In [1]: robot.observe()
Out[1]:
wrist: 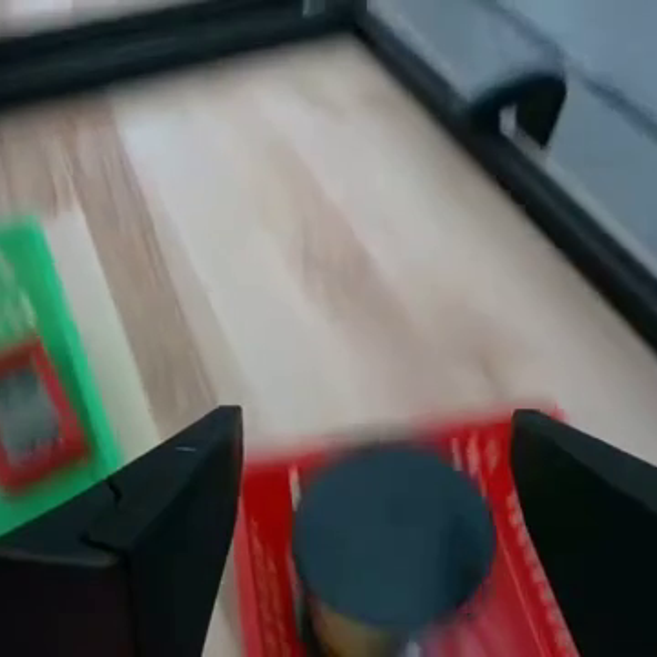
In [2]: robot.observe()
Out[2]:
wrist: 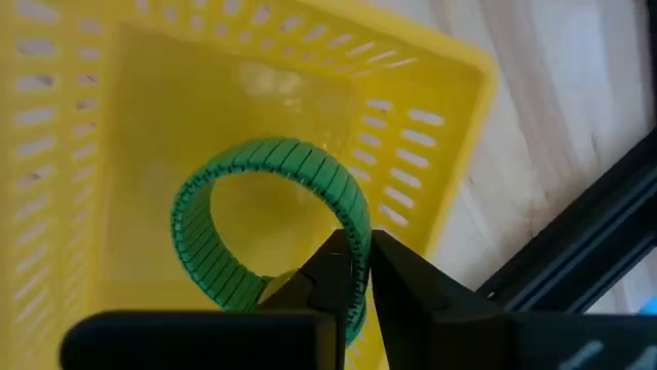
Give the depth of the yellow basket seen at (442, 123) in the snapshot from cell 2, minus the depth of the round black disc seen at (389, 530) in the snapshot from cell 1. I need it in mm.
-29 mm
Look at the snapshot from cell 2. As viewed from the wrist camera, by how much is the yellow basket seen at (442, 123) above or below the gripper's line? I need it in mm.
38 mm up
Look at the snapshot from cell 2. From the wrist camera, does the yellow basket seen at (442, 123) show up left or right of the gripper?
right
